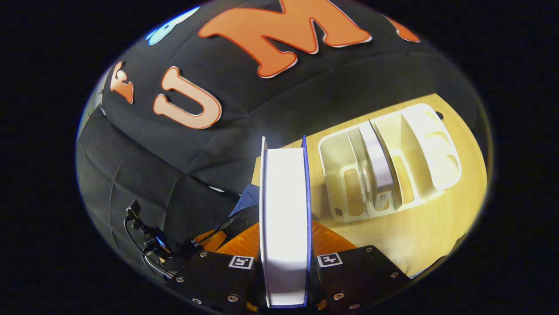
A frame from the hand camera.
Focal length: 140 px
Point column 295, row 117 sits 20.4 in from the camera.
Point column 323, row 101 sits 17.2 in from the camera.
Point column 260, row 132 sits 23.6 in from the camera.
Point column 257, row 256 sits 3.0 in from the camera.
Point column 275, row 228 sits 3.8 in from the camera.
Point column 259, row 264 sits 2.7 in from the camera.
